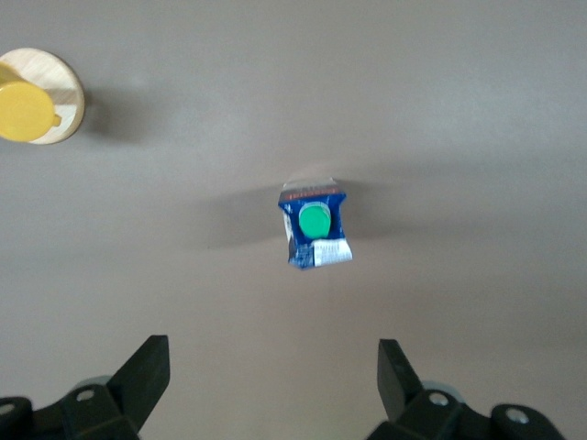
range to the green cap from gripper tips: 20.0 centimeters
